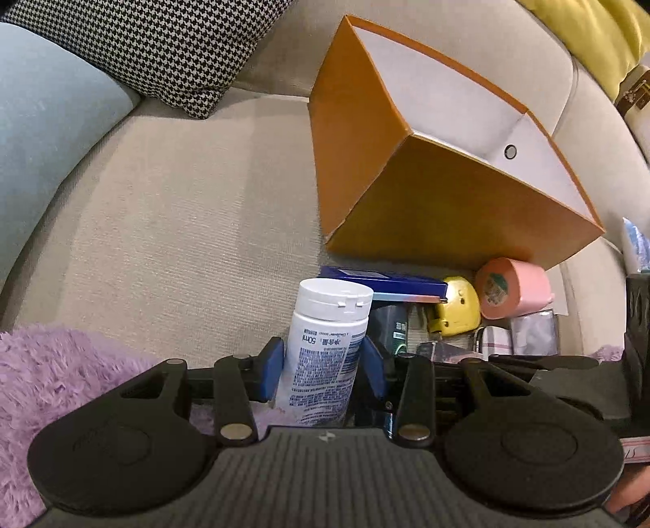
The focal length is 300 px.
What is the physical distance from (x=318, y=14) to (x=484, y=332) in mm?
369

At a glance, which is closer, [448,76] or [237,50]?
[237,50]

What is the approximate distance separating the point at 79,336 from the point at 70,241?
0.237ft

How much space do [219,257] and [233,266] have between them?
12mm

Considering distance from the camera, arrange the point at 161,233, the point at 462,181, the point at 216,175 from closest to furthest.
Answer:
the point at 462,181 → the point at 161,233 → the point at 216,175

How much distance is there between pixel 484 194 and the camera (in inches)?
6.50

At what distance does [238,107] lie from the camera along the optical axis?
260mm

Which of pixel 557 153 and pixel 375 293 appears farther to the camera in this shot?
pixel 557 153

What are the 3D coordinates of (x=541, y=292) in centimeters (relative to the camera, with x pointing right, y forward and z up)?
(20.1, 22.6, -1.8)

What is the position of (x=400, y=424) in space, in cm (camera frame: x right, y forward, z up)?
(1.8, 6.2, -3.5)

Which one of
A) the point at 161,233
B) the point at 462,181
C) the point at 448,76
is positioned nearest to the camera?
the point at 462,181

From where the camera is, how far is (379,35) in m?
0.23

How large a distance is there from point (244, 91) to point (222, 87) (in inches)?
1.94

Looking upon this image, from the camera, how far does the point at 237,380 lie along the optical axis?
0.08m

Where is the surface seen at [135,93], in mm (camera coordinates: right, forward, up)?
(-182, 207, 172)

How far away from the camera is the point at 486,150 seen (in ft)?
1.20

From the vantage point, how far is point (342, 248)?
0.715 ft

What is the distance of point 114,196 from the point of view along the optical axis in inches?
7.23

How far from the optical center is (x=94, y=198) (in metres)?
0.18

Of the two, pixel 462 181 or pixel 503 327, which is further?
pixel 503 327

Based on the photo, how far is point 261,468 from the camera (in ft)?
0.16

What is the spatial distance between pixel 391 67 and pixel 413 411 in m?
0.33

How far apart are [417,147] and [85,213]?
0.755 ft
